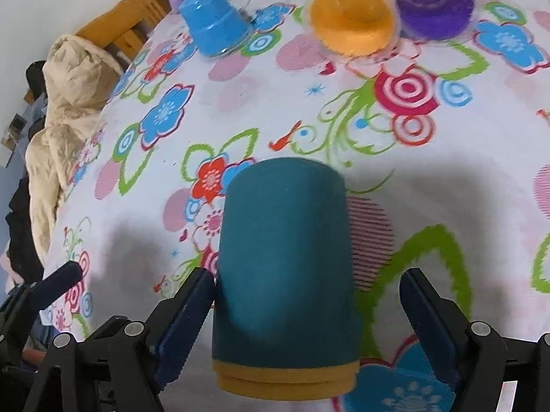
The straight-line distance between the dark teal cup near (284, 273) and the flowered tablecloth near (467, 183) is 12 centimetres.
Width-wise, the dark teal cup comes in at 6 centimetres.
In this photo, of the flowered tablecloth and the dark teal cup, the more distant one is the flowered tablecloth.
